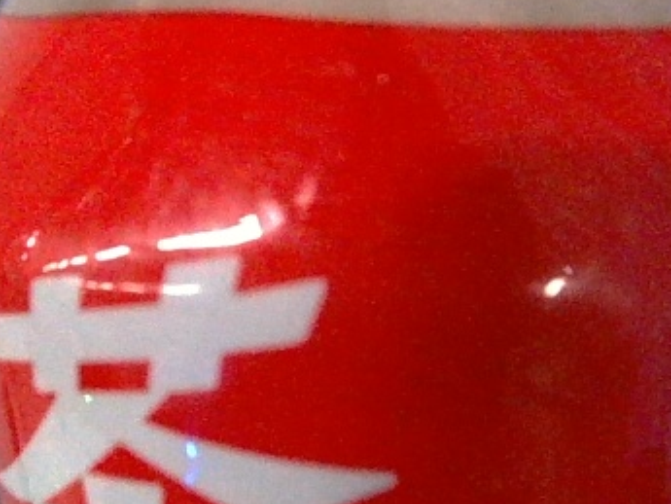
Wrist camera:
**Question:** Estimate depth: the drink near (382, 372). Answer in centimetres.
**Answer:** approximately 7.5 cm

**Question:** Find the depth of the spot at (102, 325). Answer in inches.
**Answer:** approximately 3.0 in

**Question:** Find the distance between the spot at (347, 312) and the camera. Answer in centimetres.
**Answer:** approximately 7.4 cm

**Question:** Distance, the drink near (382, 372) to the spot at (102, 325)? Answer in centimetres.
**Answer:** approximately 2.8 cm

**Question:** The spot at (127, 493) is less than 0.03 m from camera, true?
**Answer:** no

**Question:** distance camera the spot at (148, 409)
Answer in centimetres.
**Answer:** approximately 7.4 cm

